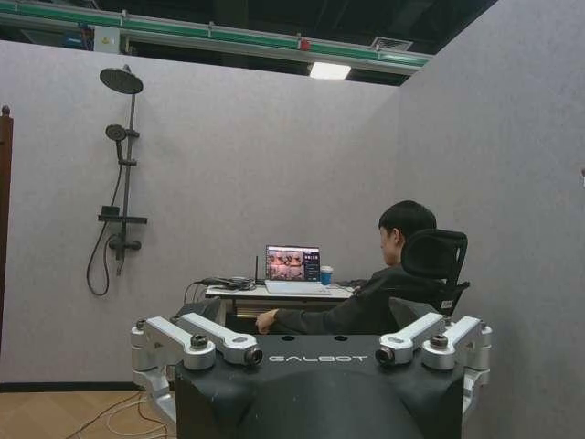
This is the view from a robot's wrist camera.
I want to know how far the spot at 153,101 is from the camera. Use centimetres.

235.6 cm.

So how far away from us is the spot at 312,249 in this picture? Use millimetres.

2327 mm.

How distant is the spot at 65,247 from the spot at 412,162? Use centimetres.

230.7 cm.

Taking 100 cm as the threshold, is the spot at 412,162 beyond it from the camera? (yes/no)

Yes.

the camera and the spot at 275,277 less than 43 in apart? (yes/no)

No.

